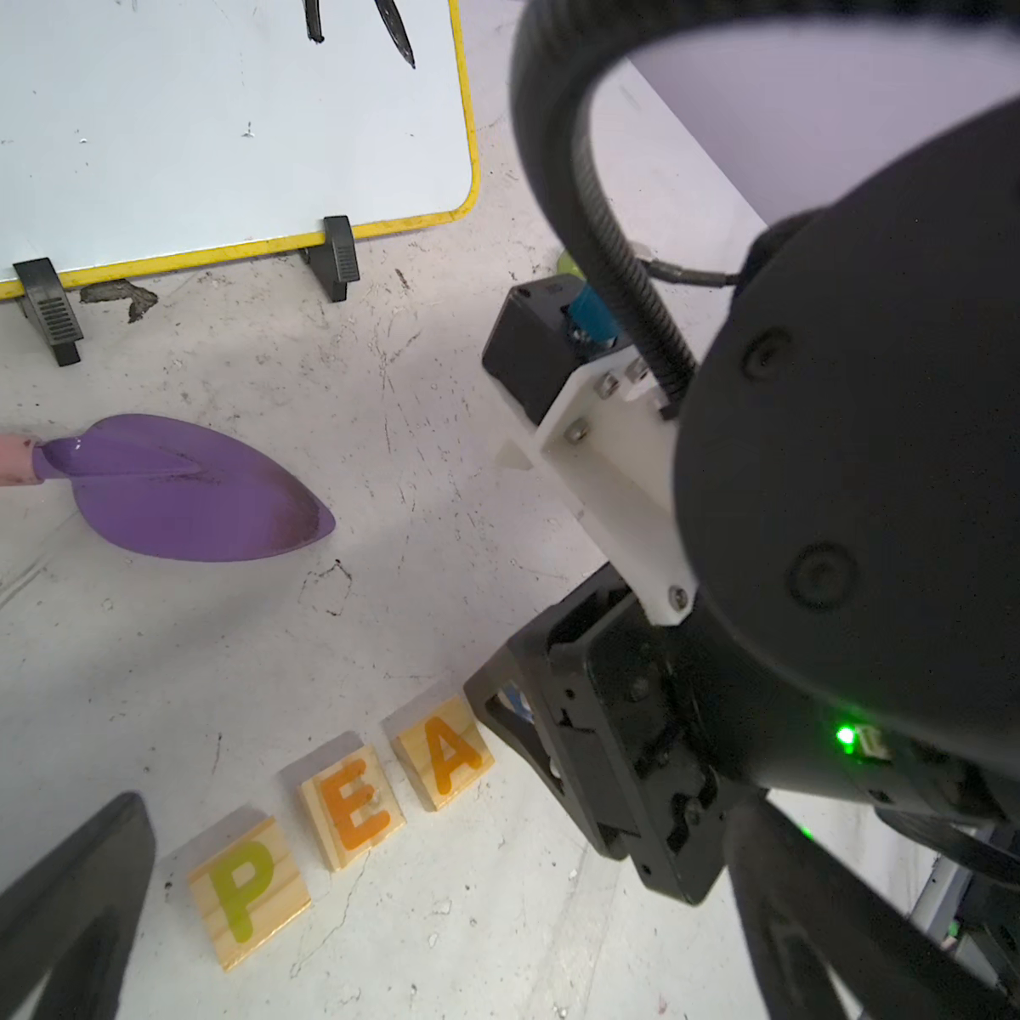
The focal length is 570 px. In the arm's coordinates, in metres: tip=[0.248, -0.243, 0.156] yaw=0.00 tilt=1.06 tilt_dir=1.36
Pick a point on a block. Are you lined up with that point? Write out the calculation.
Block: pixel (248, 886)
Spot straight below the gripper: (316, 857)
Offset right in the image ≈ -0.023 m
Offset up in the image ≈ -0.008 m
Image right, in the arm's axes = (cos(yaw), sin(yaw)) = (cos(0.00), sin(0.00)) = (1.000, 0.000)
Image up, in the arm's axes = (-sin(yaw), cos(yaw)) = (0.000, 1.000)
Move = offset right × image right + offset up × image up = -0.023 × (1.000, 0.000) + (-0.008) × (0.000, 1.000) = (-0.023, -0.008) m
Goal = tip + move = (0.248, -0.243) + (-0.023, -0.008) = (0.225, -0.251) m
Distance to move = √((-0.023)² + (-0.008)²) = 0.024 m
Lined up (within 0.02 m)? 0.024 ≥ 0.02, so no
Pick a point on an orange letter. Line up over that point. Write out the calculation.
Orange letter: pixel (440, 734)
Spot straight below the gripper: (316, 857)
Offset right in the image ≈ 0.043 m
Offset up in the image ≈ 0.040 m
Image right, in the arm's axes = (cos(yaw), sin(yaw)) = (cos(0.00), sin(0.00)) = (1.000, 0.000)
Image up, in the arm's axes = (-sin(yaw), cos(yaw)) = (0.000, 1.000)
Move = offset right × image right + offset up × image up = 0.043 × (1.000, 0.000) + 0.040 × (0.000, 1.000) = (0.043, 0.040) m
Goal = tip + move = (0.248, -0.243) + (0.043, 0.040) = (0.291, -0.203) m
Distance to move = √(0.043² + 0.040²) = 0.059 m
Lined up before moving (within 0.02 m)? 0.059 ≥ 0.02, so no
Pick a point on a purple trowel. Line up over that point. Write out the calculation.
Purple trowel: pixel (180, 494)
Spot straight below the gripper: (316, 857)
Offset right in the image ≈ -0.069 m
Offset up in the image ≈ 0.111 m
Image right, in the arm's axes = (cos(yaw), sin(yaw)) = (cos(0.00), sin(0.00)) = (1.000, 0.000)
Image up, in the arm's axes = (-sin(yaw), cos(yaw)) = (0.000, 1.000)
Move = offset right × image right + offset up × image up = -0.069 × (1.000, 0.000) + 0.111 × (0.000, 1.000) = (-0.069, 0.111) m
Goal = tip + move = (0.248, -0.243) + (-0.069, 0.111) = (0.179, -0.132) m
Distance to move = √((-0.069)² + 0.111²) = 0.131 m
Lined up before moving (within 0.02 m)? 0.131 ≥ 0.02, so no
